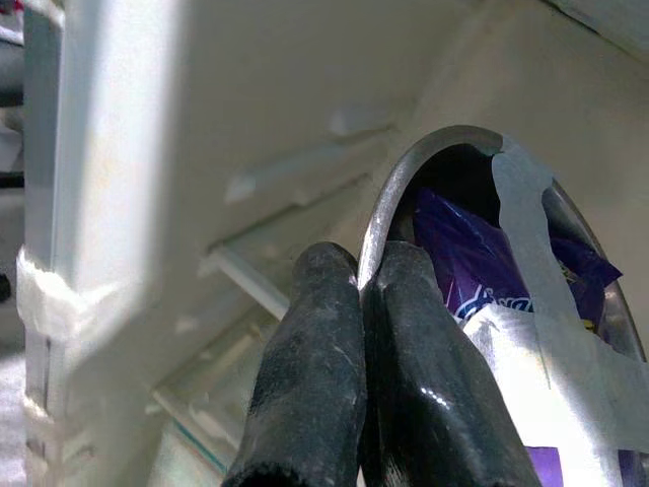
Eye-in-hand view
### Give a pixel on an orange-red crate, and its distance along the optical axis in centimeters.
Can't see any orange-red crate.

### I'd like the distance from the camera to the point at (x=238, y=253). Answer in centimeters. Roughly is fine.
25 cm.

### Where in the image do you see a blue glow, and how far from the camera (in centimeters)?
Blue glow not visible.

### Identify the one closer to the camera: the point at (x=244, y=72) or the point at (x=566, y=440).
The point at (x=566, y=440).

